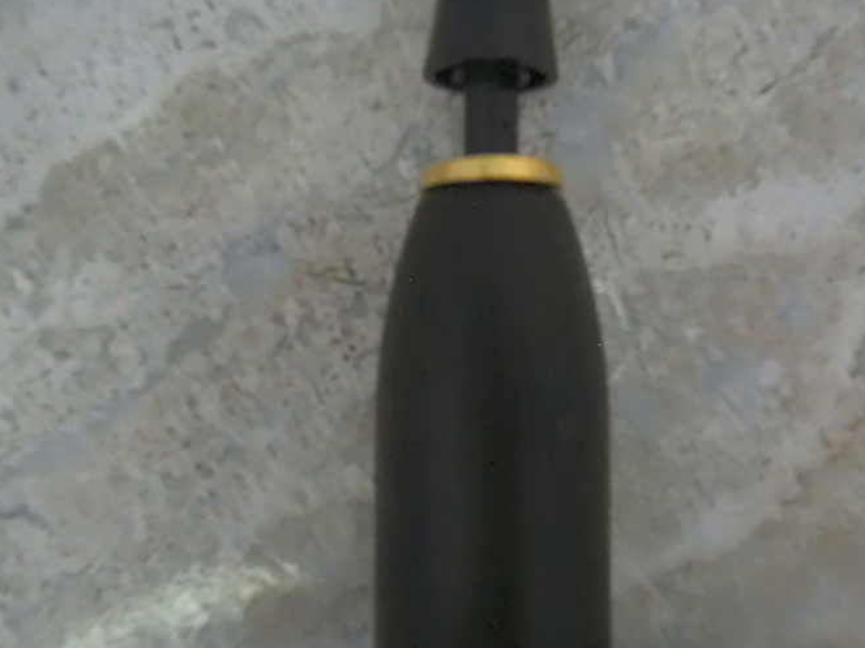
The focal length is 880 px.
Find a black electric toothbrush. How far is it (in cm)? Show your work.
Position in the image: (488, 546)
Opposite edges: (389, 305), (594, 304)
Size in the image = sqrt((594 - 389)**2 + (305 - 304)**2) = 205 px
Actual size ~ 2.0 cm
Depth = focal length * actual size / size in the image = 880 * 2.0 / 205 = 8.6 cm
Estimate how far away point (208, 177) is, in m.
0.102
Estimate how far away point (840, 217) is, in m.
0.103
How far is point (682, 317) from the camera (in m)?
0.103
